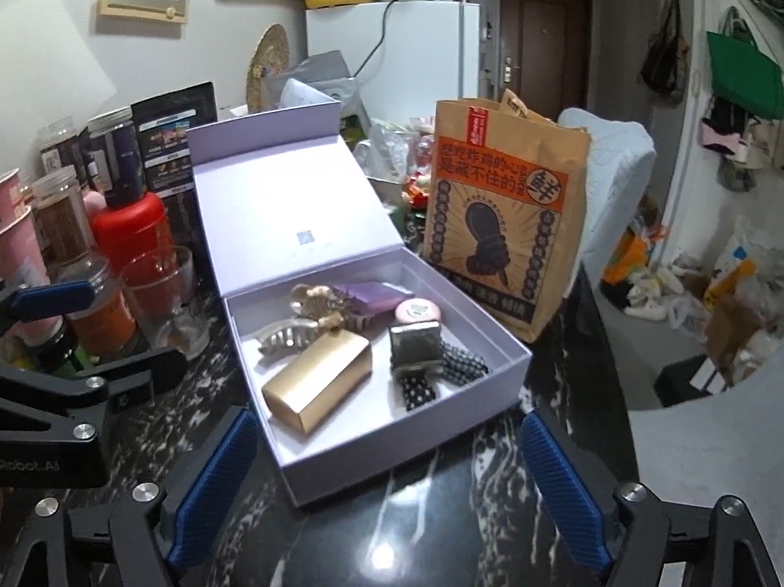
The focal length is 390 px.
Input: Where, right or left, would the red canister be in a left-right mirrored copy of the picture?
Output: Right
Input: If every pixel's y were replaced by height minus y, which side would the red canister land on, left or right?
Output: Left
